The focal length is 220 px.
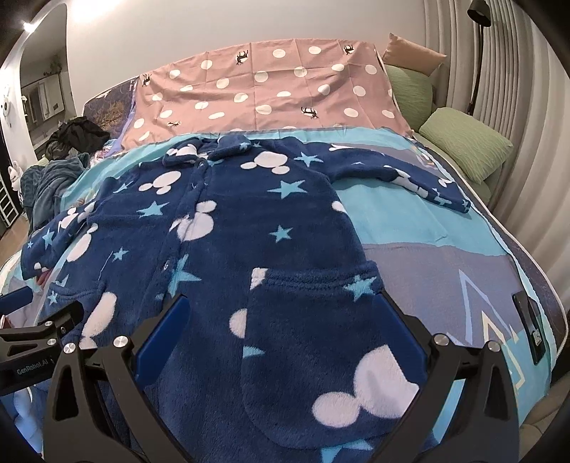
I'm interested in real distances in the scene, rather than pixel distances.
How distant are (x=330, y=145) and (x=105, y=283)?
464mm

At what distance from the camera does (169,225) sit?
9.95 inches

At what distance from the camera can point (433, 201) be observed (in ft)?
1.157

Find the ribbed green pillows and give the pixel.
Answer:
(467, 142)

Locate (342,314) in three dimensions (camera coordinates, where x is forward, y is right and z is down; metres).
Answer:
(0.159, 0.048, 0.065)

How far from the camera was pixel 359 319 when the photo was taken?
0.154 meters

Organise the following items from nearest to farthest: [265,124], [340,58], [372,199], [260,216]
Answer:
1. [260,216]
2. [372,199]
3. [265,124]
4. [340,58]

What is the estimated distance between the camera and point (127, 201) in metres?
0.311

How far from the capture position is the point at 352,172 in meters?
0.345

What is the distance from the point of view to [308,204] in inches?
10.81

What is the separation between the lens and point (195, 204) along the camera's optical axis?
28.2 cm

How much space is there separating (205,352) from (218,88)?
3.869 ft

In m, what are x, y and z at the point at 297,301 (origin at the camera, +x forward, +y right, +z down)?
(0.171, 0.012, 0.057)

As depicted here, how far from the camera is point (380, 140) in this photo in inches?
25.12

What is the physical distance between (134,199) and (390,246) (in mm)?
402

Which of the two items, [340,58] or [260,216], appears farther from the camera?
[340,58]

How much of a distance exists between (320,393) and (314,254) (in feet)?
0.424

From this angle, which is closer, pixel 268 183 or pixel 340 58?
pixel 268 183
